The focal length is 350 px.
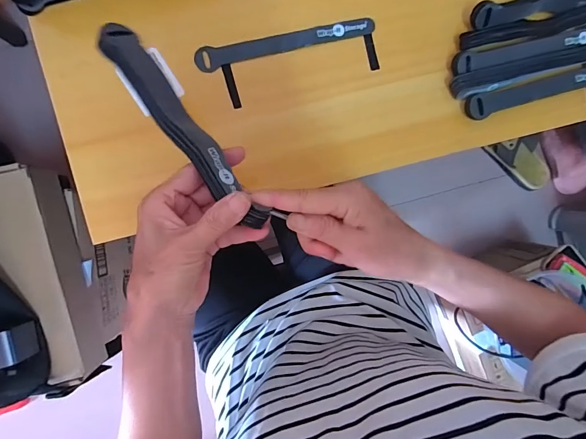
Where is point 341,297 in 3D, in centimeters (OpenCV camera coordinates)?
(6.1, 9.6, 42.3)

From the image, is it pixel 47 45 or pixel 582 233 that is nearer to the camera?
pixel 47 45

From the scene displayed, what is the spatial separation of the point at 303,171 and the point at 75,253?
396mm

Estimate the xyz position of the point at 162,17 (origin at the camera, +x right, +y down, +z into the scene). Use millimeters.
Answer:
(-143, -224, 391)

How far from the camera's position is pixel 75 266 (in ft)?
1.783

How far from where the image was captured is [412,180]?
3.246 feet

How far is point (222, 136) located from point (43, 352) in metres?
0.420

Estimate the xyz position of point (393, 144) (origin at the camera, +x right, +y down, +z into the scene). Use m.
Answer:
(0.119, -0.089, 0.403)

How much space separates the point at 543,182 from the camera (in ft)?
2.911

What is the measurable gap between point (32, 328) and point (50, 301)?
0.134ft

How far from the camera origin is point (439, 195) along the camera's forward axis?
3.276 feet

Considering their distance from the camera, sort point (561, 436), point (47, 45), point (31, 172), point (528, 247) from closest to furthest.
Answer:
point (561, 436) → point (47, 45) → point (31, 172) → point (528, 247)

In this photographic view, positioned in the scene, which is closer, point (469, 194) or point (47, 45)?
point (47, 45)

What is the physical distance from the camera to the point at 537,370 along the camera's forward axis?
278 mm

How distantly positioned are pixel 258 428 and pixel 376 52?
39.1 centimetres

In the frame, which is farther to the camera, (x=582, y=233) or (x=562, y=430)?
(x=582, y=233)

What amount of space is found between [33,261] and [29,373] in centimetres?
15.5

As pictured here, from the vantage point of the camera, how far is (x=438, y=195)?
3.278 ft

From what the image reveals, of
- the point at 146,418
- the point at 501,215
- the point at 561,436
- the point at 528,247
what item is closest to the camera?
the point at 561,436

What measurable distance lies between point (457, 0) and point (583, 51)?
155 millimetres

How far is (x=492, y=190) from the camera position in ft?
3.065

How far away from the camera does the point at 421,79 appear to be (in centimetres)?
39.5

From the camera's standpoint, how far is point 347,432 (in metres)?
0.235
